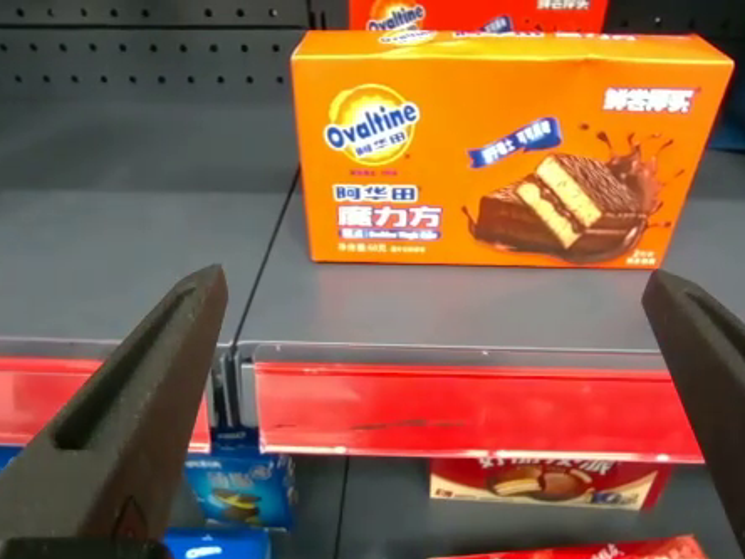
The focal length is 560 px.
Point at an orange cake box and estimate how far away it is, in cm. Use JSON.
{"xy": [500, 148], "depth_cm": 24.0}
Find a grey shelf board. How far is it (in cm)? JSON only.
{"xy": [405, 527], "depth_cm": 62.9}
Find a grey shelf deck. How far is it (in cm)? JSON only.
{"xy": [103, 195], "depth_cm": 33.6}
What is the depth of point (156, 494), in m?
0.09
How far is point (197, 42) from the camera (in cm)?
42.6
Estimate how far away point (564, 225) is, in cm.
26.6
